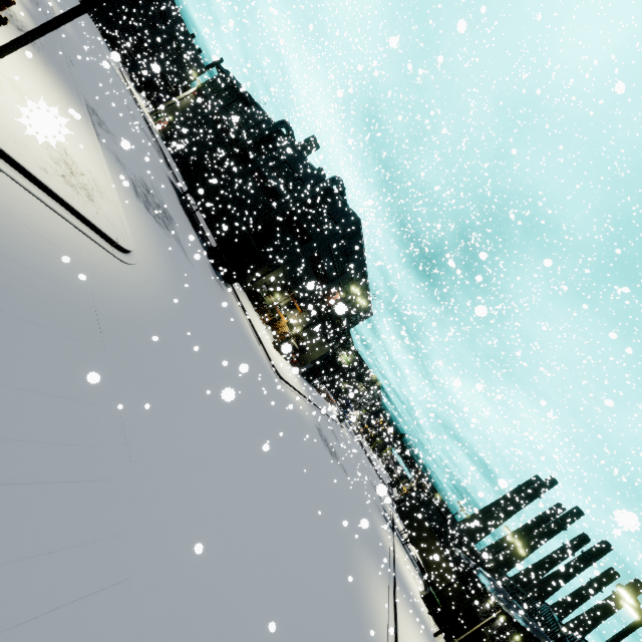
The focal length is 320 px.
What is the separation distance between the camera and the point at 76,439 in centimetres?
500

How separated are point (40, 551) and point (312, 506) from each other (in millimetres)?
12514

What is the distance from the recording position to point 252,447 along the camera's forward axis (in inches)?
460

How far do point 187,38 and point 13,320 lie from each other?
88.8 m

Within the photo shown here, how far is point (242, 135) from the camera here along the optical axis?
45562 millimetres

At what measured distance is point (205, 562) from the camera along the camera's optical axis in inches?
240

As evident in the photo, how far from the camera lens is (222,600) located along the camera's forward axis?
234 inches

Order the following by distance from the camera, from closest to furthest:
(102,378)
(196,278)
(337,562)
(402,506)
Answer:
(102,378)
(337,562)
(196,278)
(402,506)

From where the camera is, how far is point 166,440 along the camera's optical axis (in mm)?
7121

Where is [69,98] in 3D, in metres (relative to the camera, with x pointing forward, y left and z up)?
(14.50, 11.35, 10.04)

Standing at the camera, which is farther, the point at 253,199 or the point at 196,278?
the point at 253,199

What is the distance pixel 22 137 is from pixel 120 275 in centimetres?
401

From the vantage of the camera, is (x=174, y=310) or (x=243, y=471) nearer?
(x=243, y=471)

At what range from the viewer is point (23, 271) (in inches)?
237

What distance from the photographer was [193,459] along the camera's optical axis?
7.67 m

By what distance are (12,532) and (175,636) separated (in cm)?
282

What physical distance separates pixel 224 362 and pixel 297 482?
8257mm

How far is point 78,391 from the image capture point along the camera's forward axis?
5.60 metres

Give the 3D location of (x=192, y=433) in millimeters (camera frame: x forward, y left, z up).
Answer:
(8320, 3341, -2925)

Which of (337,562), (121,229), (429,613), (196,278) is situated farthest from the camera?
(429,613)

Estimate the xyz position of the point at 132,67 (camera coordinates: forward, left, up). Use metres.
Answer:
(66.75, 39.11, 52.67)

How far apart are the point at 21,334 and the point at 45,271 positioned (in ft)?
6.83
